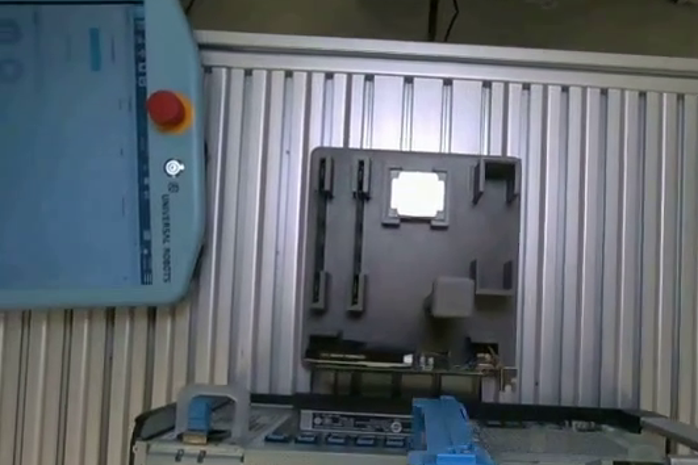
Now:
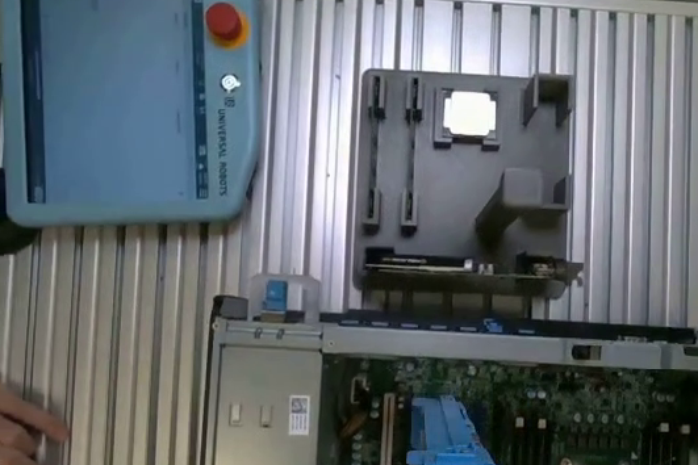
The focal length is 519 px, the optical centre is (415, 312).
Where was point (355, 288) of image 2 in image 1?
[304, 369]
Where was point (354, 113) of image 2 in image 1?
[303, 191]
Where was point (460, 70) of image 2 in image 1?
[411, 145]
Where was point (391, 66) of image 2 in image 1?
[340, 143]
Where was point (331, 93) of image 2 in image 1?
[281, 169]
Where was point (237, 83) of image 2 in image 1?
[181, 167]
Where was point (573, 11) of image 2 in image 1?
[525, 85]
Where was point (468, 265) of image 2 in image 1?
[408, 360]
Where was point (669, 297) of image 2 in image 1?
[621, 375]
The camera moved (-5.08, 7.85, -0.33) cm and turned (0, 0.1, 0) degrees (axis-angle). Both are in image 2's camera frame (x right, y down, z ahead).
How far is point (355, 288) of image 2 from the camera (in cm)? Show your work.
Same point in image 1: (304, 369)
Lens distortion: small
Without the rotation = (304, 369) rotated by (0, -0.1, 0) degrees = (303, 369)
Disparity in y = 369 − 288 = 81 px
Pixels from centre = 369 − 312 = 57 px
Depth = (focal length × move down − pixels from centre × move ahead) / disparity = (519 × 7.85 − 57 × (-0.33)) / 81 = (4074.15 − (-18.81)) / 81 = 4092.96 / 81 = 50.5 cm
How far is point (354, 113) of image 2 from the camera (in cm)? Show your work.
Same point in image 1: (303, 191)
Lens distortion: small
Without the rotation = (303, 191) rotated by (0, -0.1, 0) degrees = (302, 191)
Disparity in y = 191 − 113 = 78 px
Pixels from centre = 191 − 312 = -121 px
Depth = (focal length × move down − pixels from centre × move ahead) / disparity = (519 × 7.85 − (-121) × (-0.33)) / 78 = (4074.15 − 39.93) / 78 = 4034.22 / 78 = 51.7 cm
